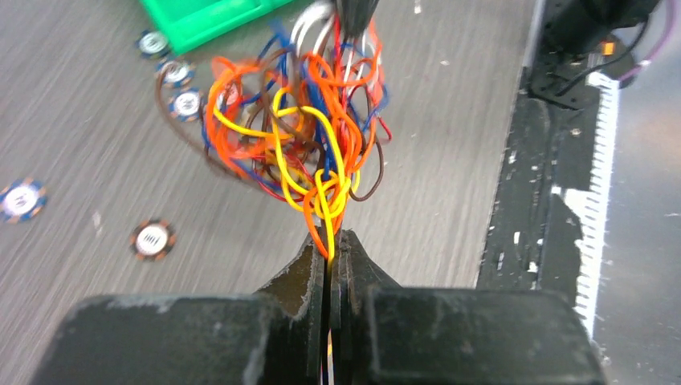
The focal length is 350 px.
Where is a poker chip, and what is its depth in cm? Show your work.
Location: (22, 196)
Edge pixels: (19, 179), (27, 220)
Apparent span = √((27 − 19)² + (220 − 179)²) = 42 px
Actual span ≈ 4.2 cm
Distance = focal length × actual span ÷ apparent span = 350 × 4.2 ÷ 42 = 35.0 cm
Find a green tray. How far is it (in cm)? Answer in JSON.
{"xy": [192, 20], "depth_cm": 35.6}
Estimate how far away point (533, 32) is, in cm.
46.0
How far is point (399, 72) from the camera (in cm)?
41.8
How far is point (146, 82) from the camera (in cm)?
37.9
